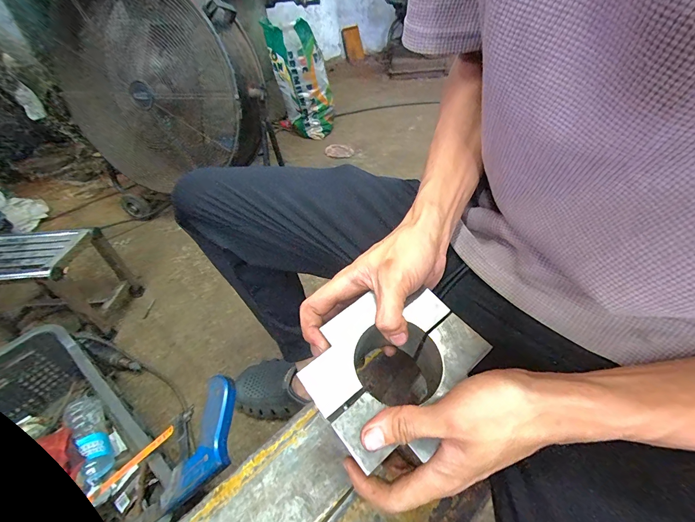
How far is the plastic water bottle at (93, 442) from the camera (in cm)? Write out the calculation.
Edges: (74, 400), (101, 481)
Actual size ≈ 16.7 cm
Size in the image = √((101 - 74)² + (481 - 400)²) = 85 px
Focal length ≈ 320 px
Depth = focal length · actual size / size in the image = 320 · 16.7 / 85 = 62.9 cm
